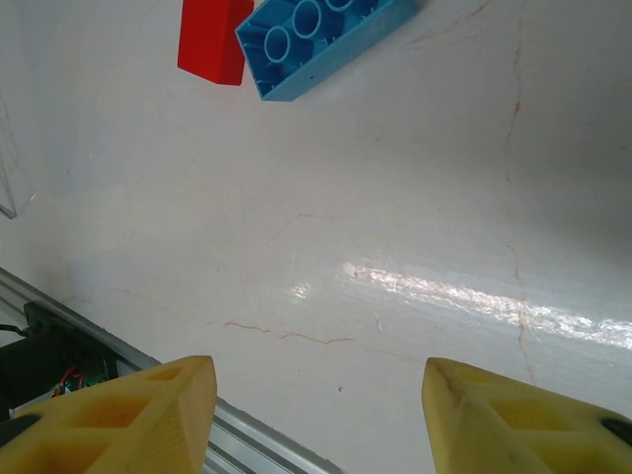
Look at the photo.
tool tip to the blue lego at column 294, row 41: 5 in
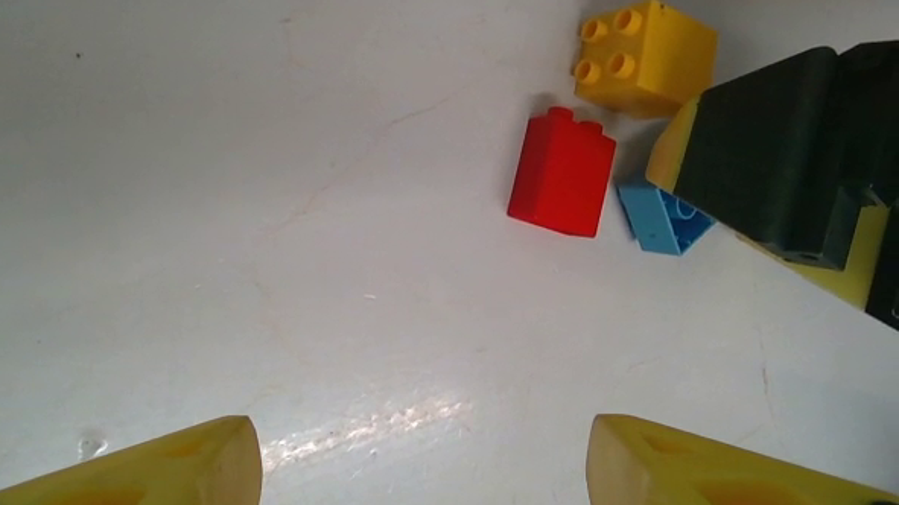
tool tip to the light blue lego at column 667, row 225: 7 in
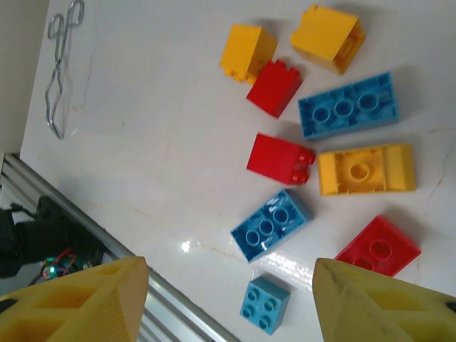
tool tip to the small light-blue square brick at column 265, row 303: 6 in
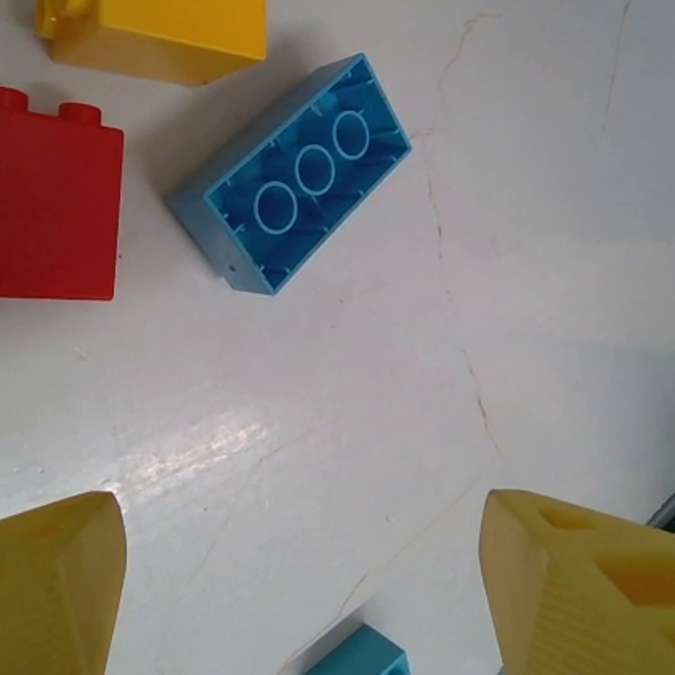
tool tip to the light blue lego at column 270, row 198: 4 in
